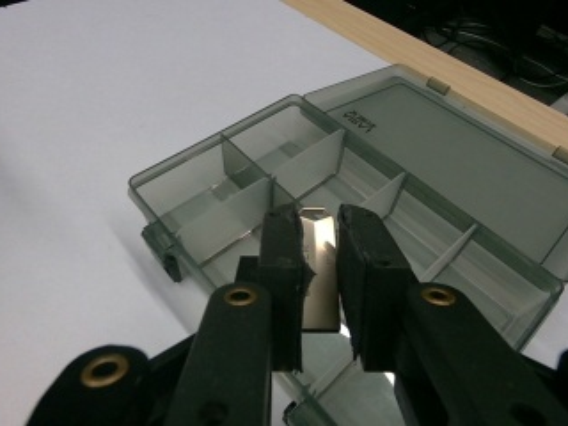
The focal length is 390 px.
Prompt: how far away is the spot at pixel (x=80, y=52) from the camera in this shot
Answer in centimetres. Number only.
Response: 36.0

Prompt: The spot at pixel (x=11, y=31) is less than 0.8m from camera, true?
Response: yep

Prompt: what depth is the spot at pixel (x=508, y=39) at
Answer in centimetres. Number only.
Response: 166.2

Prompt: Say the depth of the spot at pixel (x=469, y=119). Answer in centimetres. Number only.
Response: 31.1

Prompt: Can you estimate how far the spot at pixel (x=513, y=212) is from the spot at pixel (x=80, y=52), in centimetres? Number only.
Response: 39.0

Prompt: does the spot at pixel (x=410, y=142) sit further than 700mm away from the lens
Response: nope

